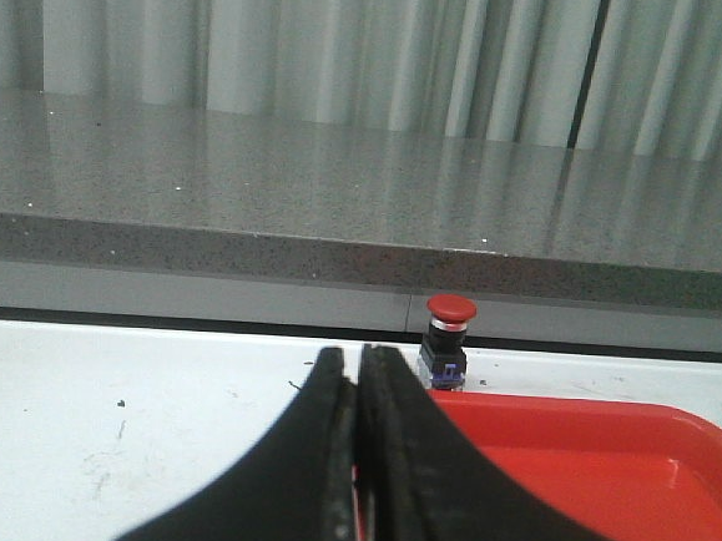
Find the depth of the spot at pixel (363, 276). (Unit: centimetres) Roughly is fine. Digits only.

53

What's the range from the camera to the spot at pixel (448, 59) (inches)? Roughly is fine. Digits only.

43

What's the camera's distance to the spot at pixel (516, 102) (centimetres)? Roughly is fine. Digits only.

113

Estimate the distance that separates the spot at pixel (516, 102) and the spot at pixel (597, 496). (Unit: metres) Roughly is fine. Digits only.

0.88

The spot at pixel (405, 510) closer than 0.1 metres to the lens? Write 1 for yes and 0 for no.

1

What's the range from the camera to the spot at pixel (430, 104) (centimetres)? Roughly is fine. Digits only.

113

